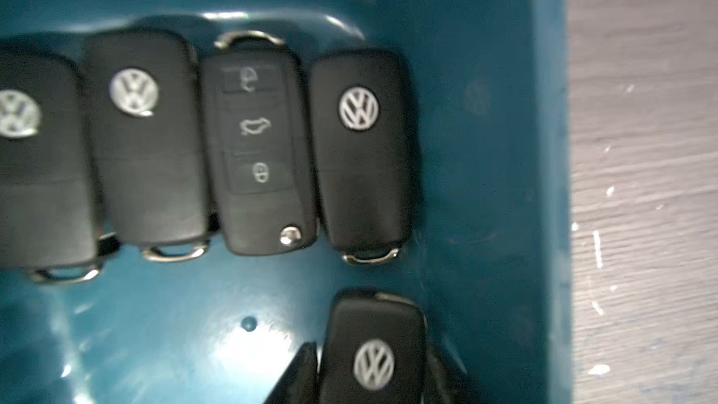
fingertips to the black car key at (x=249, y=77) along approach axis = 2 centimetres
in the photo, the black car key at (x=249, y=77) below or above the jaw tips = above
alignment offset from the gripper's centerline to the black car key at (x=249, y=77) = left 4 centimetres, up 8 centimetres
